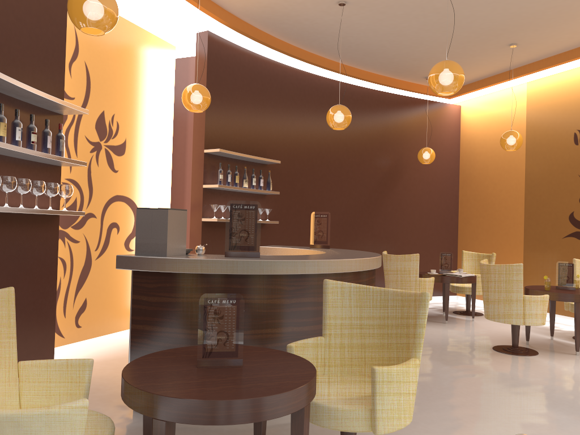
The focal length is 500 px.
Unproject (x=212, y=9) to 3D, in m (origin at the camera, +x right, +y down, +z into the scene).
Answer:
(-0.92, -2.49, 6.01)

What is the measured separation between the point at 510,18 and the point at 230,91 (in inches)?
144

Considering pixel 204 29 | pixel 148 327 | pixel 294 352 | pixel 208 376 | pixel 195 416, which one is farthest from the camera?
pixel 204 29

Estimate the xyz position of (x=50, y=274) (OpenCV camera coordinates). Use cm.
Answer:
(-202, 48, 423)

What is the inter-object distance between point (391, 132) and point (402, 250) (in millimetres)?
2156

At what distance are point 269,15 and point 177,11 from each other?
114 centimetres

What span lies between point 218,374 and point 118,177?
4.38m

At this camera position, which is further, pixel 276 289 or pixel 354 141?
pixel 354 141

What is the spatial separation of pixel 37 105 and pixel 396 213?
6484 mm

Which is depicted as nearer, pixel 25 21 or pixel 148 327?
pixel 148 327

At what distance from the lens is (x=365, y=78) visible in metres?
8.45

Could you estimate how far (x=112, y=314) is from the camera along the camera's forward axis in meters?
5.99

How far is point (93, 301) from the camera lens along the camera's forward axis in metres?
5.72

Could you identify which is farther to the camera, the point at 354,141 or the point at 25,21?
the point at 354,141

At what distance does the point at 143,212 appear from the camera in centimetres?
360

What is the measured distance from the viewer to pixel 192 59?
739 centimetres

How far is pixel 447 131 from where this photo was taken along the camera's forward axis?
9.66 m

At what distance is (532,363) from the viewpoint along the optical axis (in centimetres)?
516

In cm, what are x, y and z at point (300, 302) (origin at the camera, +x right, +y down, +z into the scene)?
(8, 61, 361)

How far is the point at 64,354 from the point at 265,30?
15.5 feet

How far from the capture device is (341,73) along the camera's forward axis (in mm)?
8200

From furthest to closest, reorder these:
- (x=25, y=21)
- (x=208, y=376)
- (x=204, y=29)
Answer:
(x=204, y=29)
(x=25, y=21)
(x=208, y=376)

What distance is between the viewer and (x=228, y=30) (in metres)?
6.56
